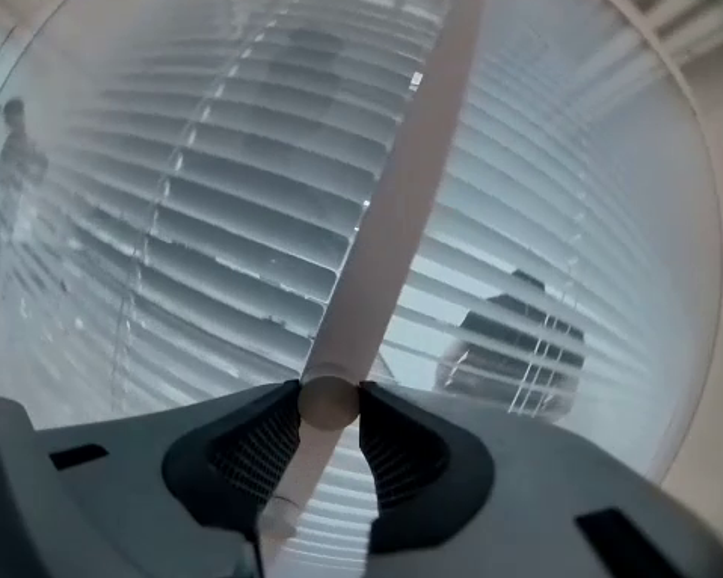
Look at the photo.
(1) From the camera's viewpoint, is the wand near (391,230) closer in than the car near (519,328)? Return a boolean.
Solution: true
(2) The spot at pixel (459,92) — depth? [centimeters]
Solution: 12.6 centimeters
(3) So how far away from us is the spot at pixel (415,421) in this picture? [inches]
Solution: 2.9 inches
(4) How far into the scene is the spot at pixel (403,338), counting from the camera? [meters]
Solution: 0.153 meters
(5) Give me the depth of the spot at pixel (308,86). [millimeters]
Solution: 126 millimeters
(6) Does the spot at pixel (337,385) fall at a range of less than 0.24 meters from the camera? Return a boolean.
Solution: true
